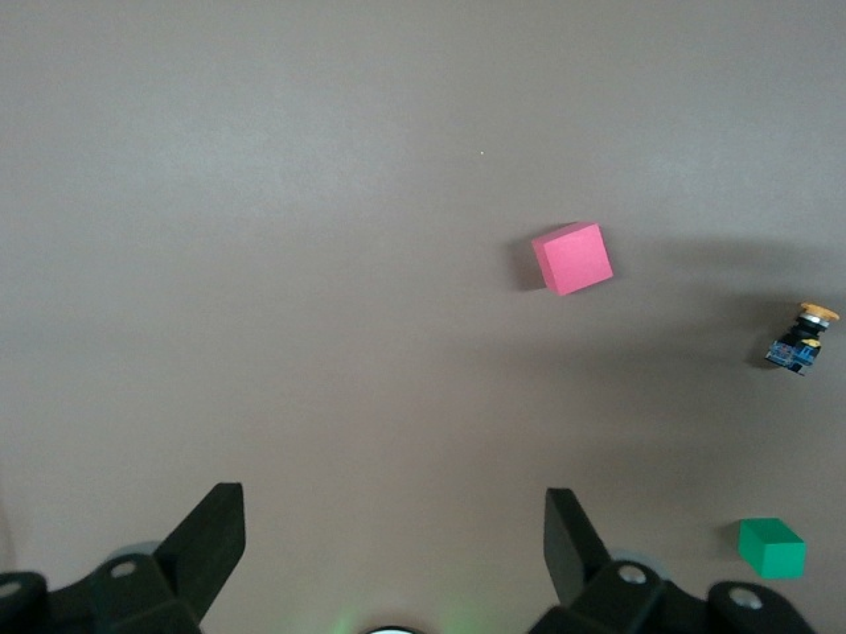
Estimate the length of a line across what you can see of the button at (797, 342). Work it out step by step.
True size ~ 7.9 cm
Endpoints: (784, 368), (818, 305)
Apparent size = sqrt((818 - 784)**2 + (368 - 305)**2) = 72 px
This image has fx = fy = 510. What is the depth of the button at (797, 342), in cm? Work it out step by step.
Distance from the camera = focal length * true size / apparent size = 510 * 7.9 / 72 = 56.0 cm
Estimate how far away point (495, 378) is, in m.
0.62
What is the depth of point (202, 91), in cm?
55.3
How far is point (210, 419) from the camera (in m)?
0.64
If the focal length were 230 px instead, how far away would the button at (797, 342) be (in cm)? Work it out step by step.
Distance from the camera = focal length * true size / apparent size = 230 * 7.9 / 72 = 25.2 cm
